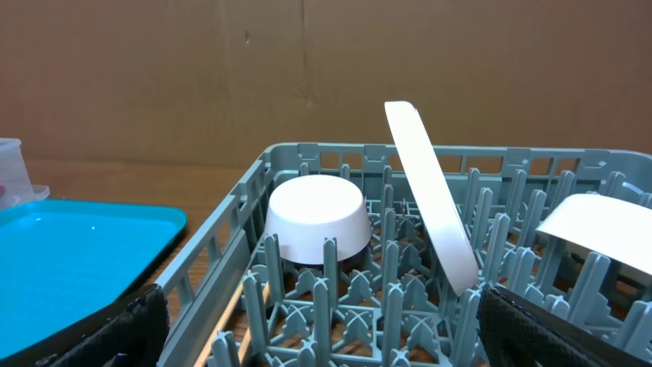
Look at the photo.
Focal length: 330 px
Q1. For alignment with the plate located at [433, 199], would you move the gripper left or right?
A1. right

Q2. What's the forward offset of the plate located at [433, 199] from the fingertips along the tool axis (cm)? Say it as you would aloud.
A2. thirteen centimetres

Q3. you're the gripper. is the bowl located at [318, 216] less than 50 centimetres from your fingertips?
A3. yes

